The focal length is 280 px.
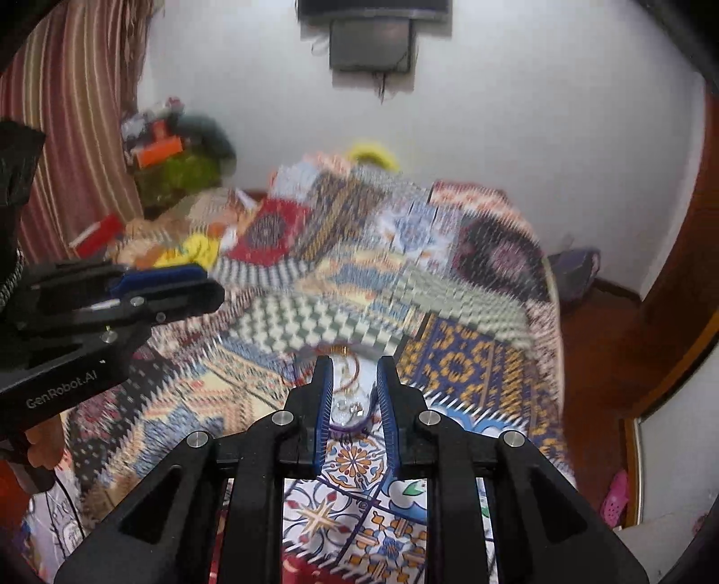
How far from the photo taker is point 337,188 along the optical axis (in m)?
0.678

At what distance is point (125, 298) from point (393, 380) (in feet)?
0.397

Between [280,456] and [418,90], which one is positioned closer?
[280,456]

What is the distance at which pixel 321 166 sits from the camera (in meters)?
0.728

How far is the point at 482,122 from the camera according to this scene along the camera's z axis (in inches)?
41.00

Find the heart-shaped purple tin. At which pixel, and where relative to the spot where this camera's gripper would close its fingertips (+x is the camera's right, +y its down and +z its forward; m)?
[348,426], offset (-0.003, 0.077, 0.095)

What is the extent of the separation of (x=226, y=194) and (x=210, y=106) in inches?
37.03

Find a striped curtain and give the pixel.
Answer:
[76, 112]

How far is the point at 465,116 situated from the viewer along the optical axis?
105.0 cm

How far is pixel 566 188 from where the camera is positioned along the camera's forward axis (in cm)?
107.1

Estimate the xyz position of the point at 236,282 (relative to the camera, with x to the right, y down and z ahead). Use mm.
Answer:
(-220, -27, 499)

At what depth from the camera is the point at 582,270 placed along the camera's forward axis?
41.40 inches

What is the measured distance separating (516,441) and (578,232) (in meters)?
1.769

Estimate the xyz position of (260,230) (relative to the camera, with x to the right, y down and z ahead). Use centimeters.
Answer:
(-22.7, -16.8, 65.8)

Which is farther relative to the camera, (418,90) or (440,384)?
(418,90)

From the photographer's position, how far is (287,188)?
2.227 ft

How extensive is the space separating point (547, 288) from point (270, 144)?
5.232 feet

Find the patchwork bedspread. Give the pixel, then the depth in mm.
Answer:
(454, 359), 317 mm

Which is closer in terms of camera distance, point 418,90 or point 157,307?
point 157,307

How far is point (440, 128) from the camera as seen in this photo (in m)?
1.140
